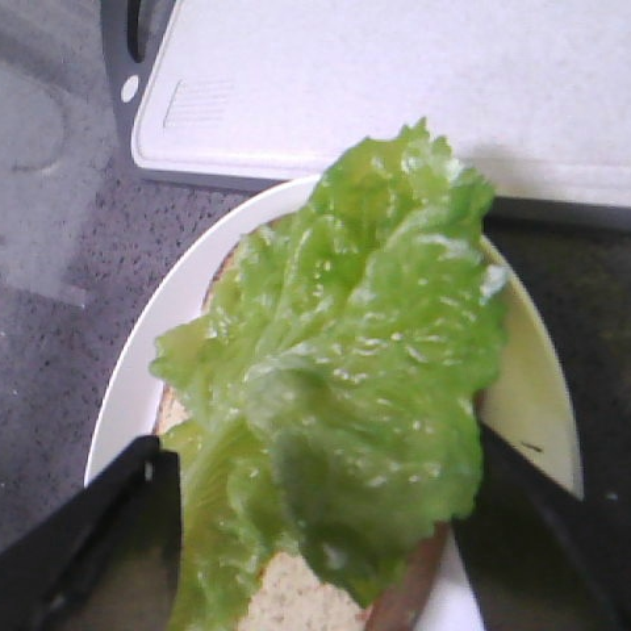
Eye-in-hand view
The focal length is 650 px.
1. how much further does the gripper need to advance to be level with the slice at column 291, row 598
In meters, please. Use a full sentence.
In the gripper's forward direction, the gap from the tips to the slice at column 291, row 598 measures 0.029 m.
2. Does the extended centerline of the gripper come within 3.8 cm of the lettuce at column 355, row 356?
yes
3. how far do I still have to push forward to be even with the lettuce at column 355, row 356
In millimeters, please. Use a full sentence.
In the gripper's forward direction, the gap from the tips to the lettuce at column 355, row 356 measures 14 mm.
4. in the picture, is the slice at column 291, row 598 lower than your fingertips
Yes.
